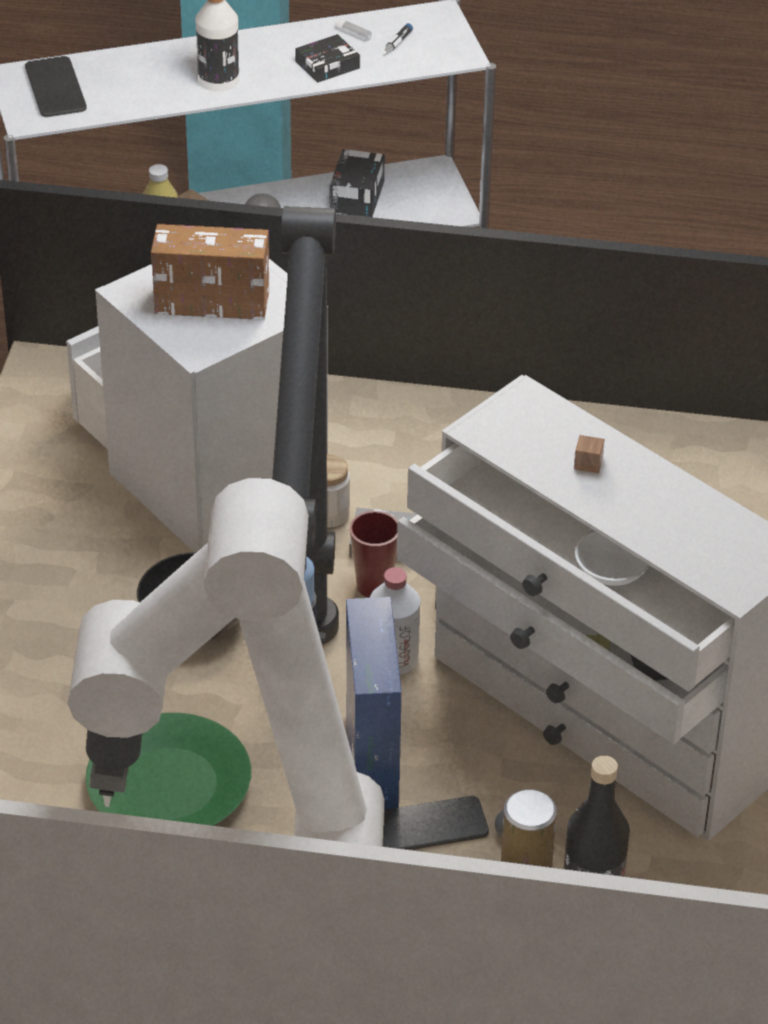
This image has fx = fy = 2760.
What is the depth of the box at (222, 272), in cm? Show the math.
Actual size ≈ 15.8 cm
Endpoints: (152, 269), (268, 275)
Apparent size = sqrt((268 - 152)^2 + (275 - 269)^2) = 116 px
Distance = focal length * actual size / apparent size = 2760 * 15.8 / 116 = 375.9 cm
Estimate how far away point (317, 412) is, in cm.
355.5
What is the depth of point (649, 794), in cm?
359.1
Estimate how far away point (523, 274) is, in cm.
405.6
